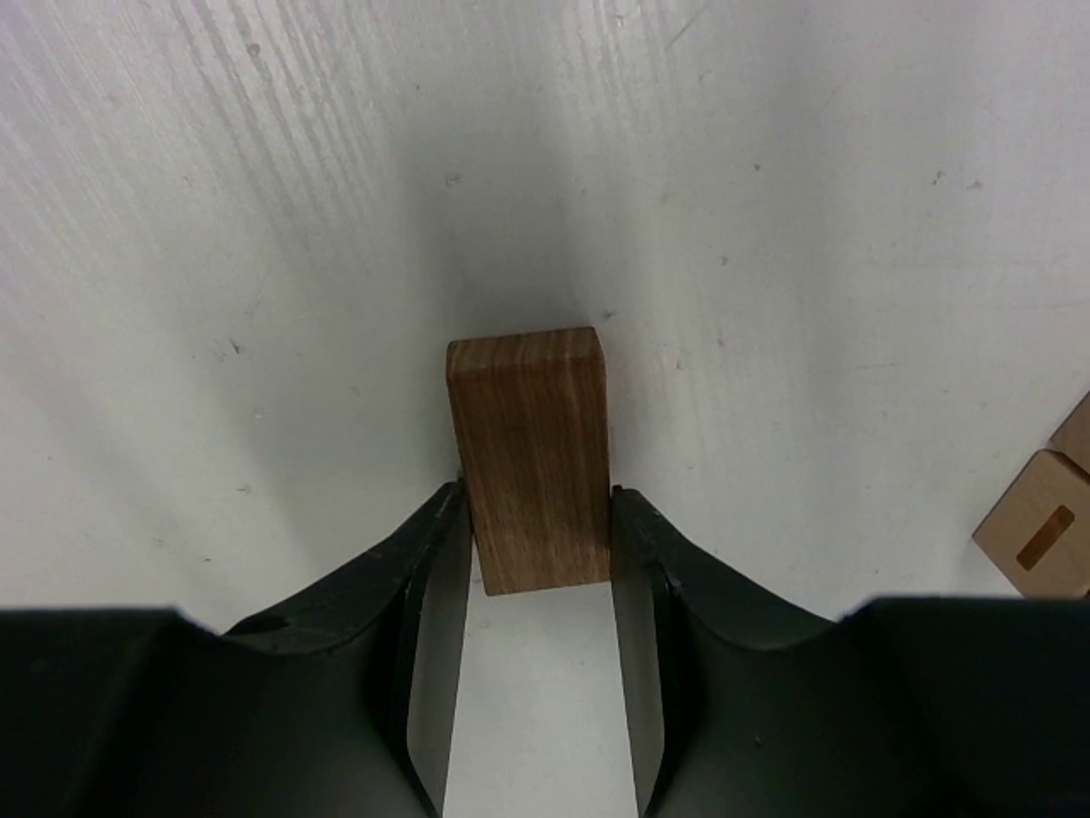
Q: Pick the wood block at (528, 392) as your reference: is the brown block at (1073, 438) to the left or to the right in the frame?
A: left
B: right
A: B
Q: Is the wood block at (528, 392) wider than 0.057 meters in width?
A: No
B: Yes
A: A
